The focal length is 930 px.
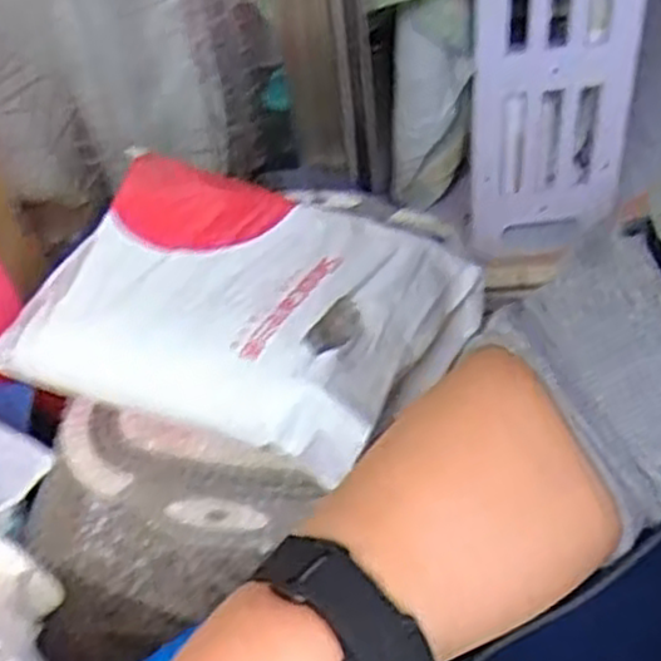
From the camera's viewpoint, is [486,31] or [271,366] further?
[486,31]

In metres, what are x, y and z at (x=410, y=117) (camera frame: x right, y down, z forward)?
(0.095, -0.252, 1.108)

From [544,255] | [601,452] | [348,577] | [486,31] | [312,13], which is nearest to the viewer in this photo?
[348,577]

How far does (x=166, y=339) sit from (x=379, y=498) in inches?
14.78

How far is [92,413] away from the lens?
28.78 inches

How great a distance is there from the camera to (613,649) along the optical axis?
462 millimetres

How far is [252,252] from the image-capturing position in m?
0.71

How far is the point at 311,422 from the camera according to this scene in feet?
2.00

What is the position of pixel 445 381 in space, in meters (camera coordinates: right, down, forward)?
(0.045, 0.020, 0.365)

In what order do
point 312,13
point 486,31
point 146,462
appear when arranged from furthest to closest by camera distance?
point 486,31 → point 312,13 → point 146,462

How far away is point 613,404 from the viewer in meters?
0.34

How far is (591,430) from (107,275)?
0.47 meters

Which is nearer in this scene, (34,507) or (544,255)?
(34,507)

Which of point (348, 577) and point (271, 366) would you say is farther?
point (271, 366)

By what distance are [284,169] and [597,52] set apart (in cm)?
39.1

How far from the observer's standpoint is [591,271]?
345 millimetres

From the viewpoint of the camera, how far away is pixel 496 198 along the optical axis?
1.14m

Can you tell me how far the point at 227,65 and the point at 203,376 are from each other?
495mm

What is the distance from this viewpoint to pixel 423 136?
113.6 cm

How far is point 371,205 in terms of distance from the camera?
88.3 centimetres

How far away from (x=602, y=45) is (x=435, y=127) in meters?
0.21

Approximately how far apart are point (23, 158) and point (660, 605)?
729 millimetres

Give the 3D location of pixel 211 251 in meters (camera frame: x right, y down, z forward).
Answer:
(-0.092, -0.061, 0.716)
